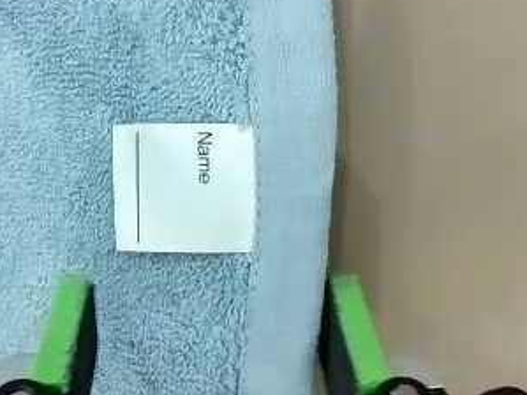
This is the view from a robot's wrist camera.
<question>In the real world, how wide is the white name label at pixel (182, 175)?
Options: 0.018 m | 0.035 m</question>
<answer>0.035 m</answer>
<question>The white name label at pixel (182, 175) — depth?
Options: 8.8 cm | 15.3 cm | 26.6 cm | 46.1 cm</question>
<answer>15.3 cm</answer>
